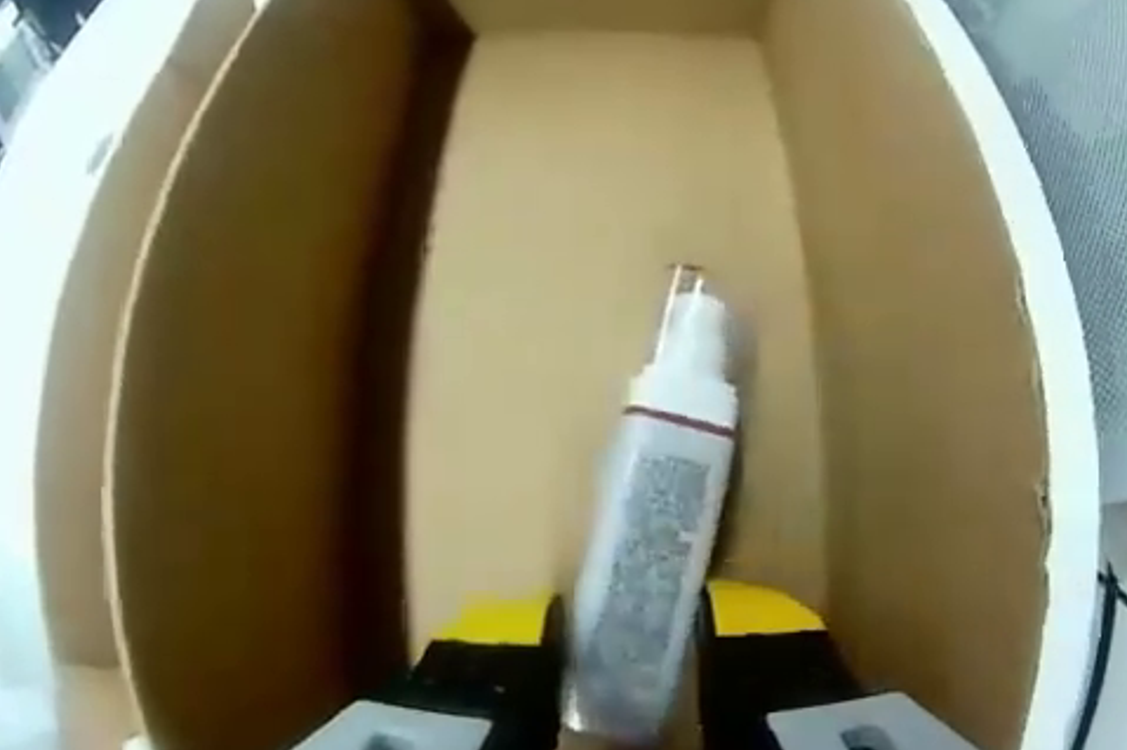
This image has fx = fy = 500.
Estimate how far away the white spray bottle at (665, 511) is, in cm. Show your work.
Real span: about 3.0 cm
Edges: (595, 496), (719, 524)
Span in the image = sqrt((719 - 595)^2 + (524 - 496)^2) = 127 px
Distance = focal length * real span / span in the image = 500 * 3.0 / 127 = 11.8 cm
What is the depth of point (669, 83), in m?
0.173
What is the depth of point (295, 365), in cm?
10.8
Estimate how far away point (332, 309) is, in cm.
12.6
